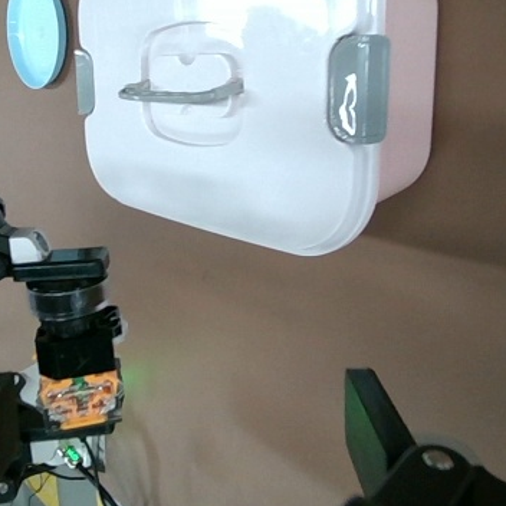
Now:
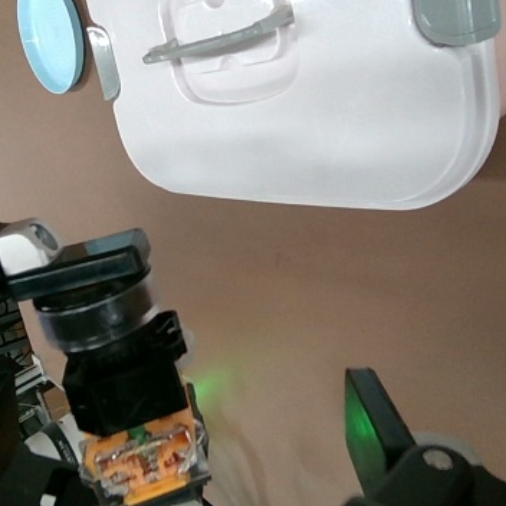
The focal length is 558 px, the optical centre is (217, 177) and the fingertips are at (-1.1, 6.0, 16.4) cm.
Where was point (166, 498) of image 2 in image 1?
[88, 428]
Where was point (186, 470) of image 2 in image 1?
[105, 412]
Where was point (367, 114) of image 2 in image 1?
[285, 178]
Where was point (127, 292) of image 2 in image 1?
[90, 288]
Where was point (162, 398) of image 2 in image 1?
[100, 361]
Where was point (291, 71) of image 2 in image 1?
[235, 129]
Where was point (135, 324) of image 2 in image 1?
[91, 310]
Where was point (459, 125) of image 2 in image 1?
[346, 201]
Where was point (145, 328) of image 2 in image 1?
[97, 314]
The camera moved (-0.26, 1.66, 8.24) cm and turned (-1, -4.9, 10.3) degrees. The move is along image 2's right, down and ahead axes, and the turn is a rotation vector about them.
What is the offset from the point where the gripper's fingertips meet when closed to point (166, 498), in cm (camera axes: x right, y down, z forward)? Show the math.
Same point in image 1: (88, 428)
Lens distortion: small
Corrected for the turn = (88, 428) rotated by (1, 4.9, -10.3) degrees = (183, 428)
Parallax in y = 428 − 498 = -70 px
Pixels from centre = 428 − 177 = 251 px
Depth = (focal length × move down − pixels from centre × move ahead) ÷ parallax = (558 × 1.66 − 251 × 8.24) ÷ (-70) = (926.28 − 2068.24) ÷ (-70) = -1141.96 ÷ (-70) = 16.3 cm
Right of the camera = (x − centre x) × depth ÷ focal length = (166 − 217) × 16.3 ÷ 558 = -1.5 cm
Down from the camera = (y − centre y) × depth ÷ focal length = (498 − 177) × 16.3 ÷ 558 = 9.4 cm
Offset = (right, down, depth) − fingertips = (-1.5, 9.4, 16.3) − (-1.1, 6.0, 16.4) = (-0.4, 3.4, -0.1) cm
Between the fingers? no
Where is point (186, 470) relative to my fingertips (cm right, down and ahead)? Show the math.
Same point in image 1: (105, 412)
Lens distortion: small
Corrected for the turn = (105, 412) rotated by (1, 4.9, -10.3) degrees = (196, 410)
Parallax in y = 410 − 470 = -60 px
Pixels from centre = 410 − 177 = 233 px
Depth = (focal length × move down − pixels from centre × move ahead) ÷ parallax = (558 × 1.66 − 233 × 8.24) ÷ (-60) = (926.28 − 1919.92) ÷ (-60) = -993.64 ÷ (-60) = 16.6 cm
Right of the camera = (x − centre x) × depth ÷ focal length = (186 − 217) × 16.6 ÷ 558 = -0.9 cm
Down from the camera = (y − centre y) × depth ÷ focal length = (470 − 177) × 16.6 ÷ 558 = 8.7 cm
Offset = (right, down, depth) − fingertips = (-0.9, 8.7, 16.6) − (-1.1, 6.0, 16.4) = (0.2, 2.7, 0.2) cm
Between the fingers? no
